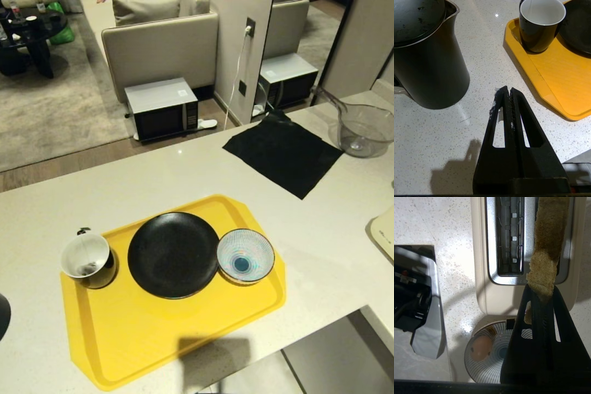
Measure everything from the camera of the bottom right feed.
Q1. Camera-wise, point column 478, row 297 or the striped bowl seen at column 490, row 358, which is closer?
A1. Of point column 478, row 297 and the striped bowl seen at column 490, row 358, the lower depth value goes to point column 478, row 297.

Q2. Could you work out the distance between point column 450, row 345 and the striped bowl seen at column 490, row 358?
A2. A string stretched from point column 450, row 345 to the striped bowl seen at column 490, row 358 would measure 99 mm.

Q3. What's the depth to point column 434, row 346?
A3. The z-distance from the camera to point column 434, row 346 is 1052 mm.

